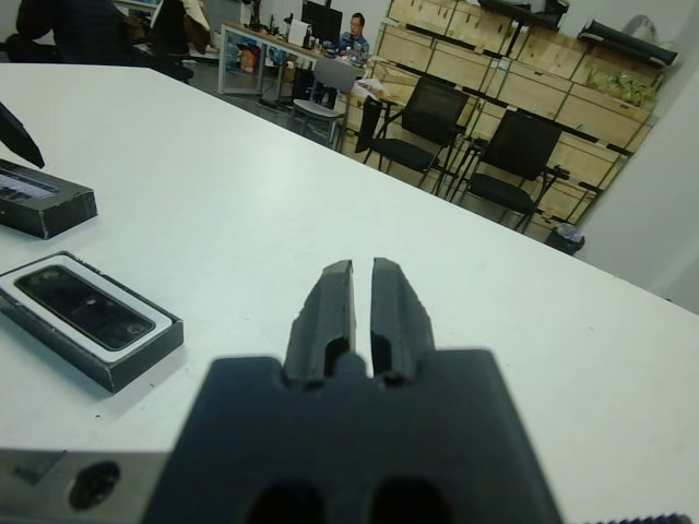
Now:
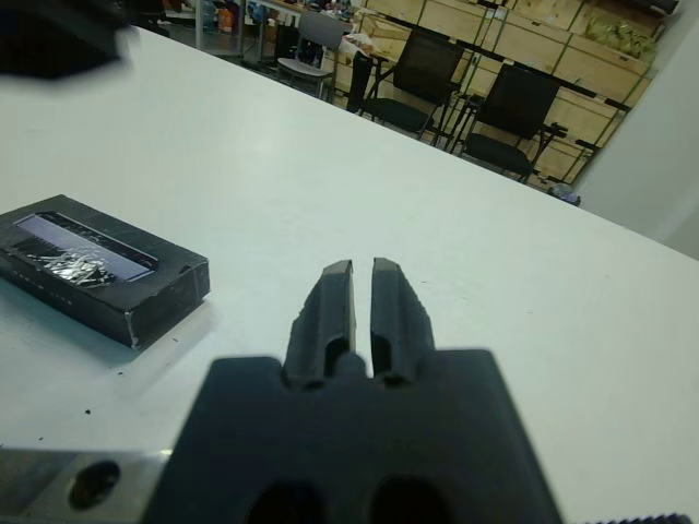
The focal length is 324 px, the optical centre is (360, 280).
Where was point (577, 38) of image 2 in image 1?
[578, 87]
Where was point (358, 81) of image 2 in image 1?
[368, 122]
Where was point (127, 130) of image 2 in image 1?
[136, 174]
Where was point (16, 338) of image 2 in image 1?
[8, 376]
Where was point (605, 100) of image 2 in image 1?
[607, 146]
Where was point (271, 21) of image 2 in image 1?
[290, 63]
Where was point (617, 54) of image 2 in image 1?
[618, 102]
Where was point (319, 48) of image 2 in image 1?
[333, 91]
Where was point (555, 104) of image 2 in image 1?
[557, 148]
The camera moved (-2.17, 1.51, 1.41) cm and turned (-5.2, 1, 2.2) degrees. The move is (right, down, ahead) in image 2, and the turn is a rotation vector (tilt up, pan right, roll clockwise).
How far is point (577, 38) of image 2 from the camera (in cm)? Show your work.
In image 1: (578, 87)
Lens distortion: small
Without the rotation = (578, 87) rotated by (5.2, -1, -2.2) degrees = (575, 39)
Parallax in x = 575 - 577 = -2 px, too small to triangulate
Depth by eye ≈ 248.7 cm
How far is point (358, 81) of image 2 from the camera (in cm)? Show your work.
In image 1: (368, 122)
Lens distortion: small
Without the rotation = (368, 122) rotated by (5.2, -1, -2.2) degrees = (356, 84)
Parallax in y = 84 - 81 = 3 px, too small to triangulate
Depth by eye ≈ 271.8 cm
